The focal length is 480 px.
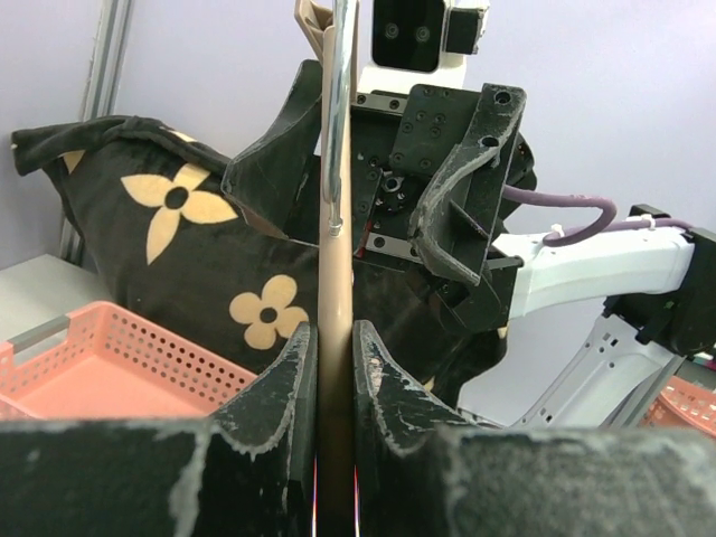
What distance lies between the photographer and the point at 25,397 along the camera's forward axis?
1.760ft

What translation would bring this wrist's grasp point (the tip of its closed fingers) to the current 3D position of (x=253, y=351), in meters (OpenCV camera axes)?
(-0.135, 0.093, 0.497)

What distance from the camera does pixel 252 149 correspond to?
0.651ft

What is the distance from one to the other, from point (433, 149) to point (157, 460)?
0.24 meters

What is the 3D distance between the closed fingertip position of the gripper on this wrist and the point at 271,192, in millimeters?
96

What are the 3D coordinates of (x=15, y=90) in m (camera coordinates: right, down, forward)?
(-0.470, -0.245, 0.643)

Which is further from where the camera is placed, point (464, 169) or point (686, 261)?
point (686, 261)

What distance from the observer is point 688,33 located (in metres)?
0.66

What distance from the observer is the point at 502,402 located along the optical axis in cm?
88.1

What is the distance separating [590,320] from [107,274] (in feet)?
2.50

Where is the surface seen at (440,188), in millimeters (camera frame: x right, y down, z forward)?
(31, -30, 182)

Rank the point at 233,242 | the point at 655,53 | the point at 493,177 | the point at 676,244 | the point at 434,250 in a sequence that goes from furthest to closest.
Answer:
the point at 655,53 > the point at 233,242 > the point at 676,244 > the point at 493,177 > the point at 434,250

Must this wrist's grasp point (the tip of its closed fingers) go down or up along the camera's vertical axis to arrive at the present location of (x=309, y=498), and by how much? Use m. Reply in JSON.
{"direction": "down", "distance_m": 0.033}

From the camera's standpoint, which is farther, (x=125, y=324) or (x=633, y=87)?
(x=633, y=87)

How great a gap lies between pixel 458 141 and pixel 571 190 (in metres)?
0.57

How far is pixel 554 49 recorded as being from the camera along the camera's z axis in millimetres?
688

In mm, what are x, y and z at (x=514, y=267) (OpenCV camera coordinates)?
(117, 0, 366)

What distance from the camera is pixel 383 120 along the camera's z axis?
272 millimetres

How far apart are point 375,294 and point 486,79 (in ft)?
1.20

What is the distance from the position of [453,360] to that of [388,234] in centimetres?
44.1

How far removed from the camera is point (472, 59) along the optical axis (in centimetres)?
70.7

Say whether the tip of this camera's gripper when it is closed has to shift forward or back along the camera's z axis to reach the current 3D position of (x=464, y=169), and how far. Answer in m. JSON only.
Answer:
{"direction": "forward", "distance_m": 0.051}

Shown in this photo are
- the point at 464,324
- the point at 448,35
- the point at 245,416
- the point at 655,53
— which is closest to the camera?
the point at 245,416

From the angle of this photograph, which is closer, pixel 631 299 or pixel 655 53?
pixel 631 299

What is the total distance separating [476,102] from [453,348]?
44.4 cm

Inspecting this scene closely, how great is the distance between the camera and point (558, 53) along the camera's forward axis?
68.9 centimetres

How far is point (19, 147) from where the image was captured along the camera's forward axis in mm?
650
